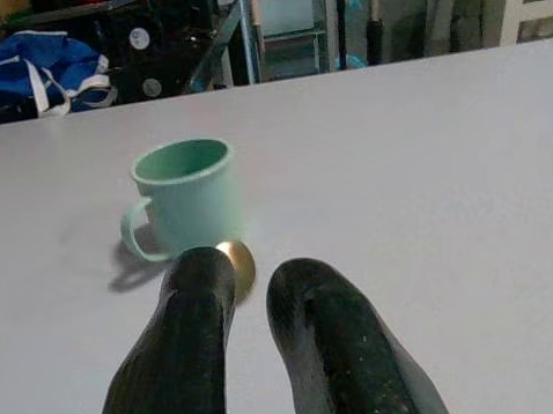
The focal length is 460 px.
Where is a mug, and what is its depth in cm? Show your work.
Location: (189, 198)
Edges: (138, 203), (236, 193)
Span in pixels = sqrt((236 - 138)**2 + (203 - 193)**2) = 99 px
True span ~ 7.6 cm
Distance = focal length * true span / span in pixels = 460 * 7.6 / 99 = 35.3 cm
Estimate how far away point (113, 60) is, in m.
1.121
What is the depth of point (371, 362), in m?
0.064
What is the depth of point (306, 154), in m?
0.483
